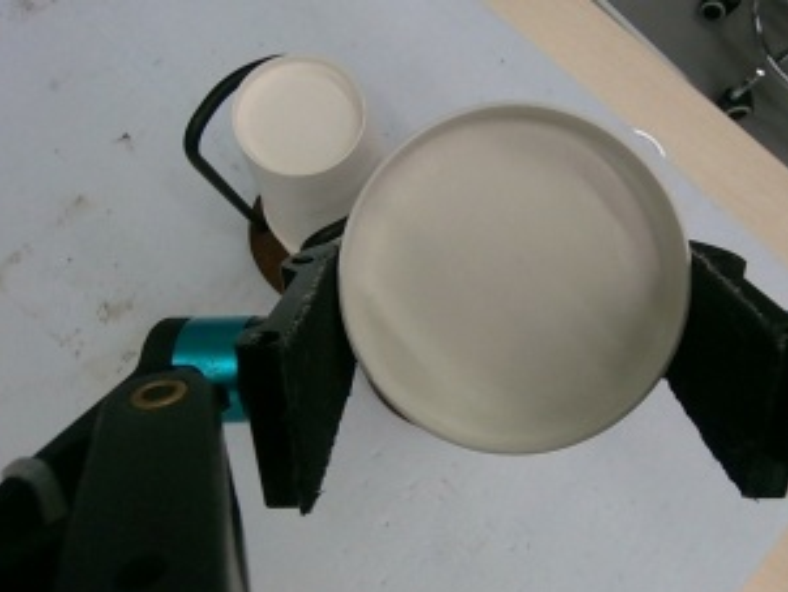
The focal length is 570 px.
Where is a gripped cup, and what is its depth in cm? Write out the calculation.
Location: (515, 277)
Edge pixels: (514, 103), (514, 452)
Apparent size = 452 − 103 = 349 px
True size ≈ 5.8 cm
Distance from the camera = focal length × true size ÷ apparent size = 570 × 5.8 ÷ 349 = 9.5 cm
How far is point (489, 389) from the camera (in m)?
0.097
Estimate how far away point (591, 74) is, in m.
0.422
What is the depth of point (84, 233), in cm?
35.9
